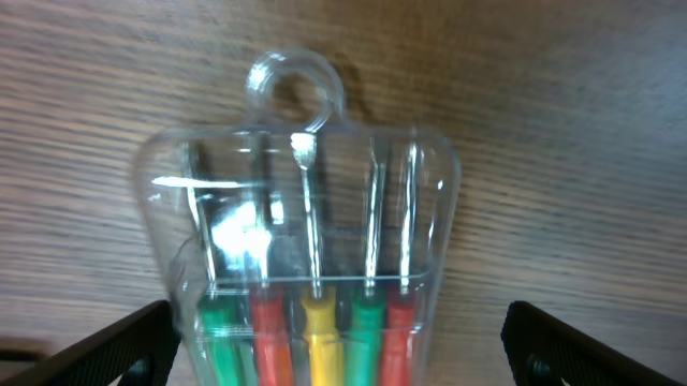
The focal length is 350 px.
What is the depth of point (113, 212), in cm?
10.1
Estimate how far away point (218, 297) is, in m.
0.112
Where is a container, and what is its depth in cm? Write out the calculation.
Location: (298, 210)
Edge pixels: (144, 217), (452, 217)
Span in the image = 452 - 144 = 308 px
Real span ~ 9.1 cm
Distance from the camera = focal length * real span / span in the image = 350 * 9.1 / 308 = 10.3 cm
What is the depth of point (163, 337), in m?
0.088
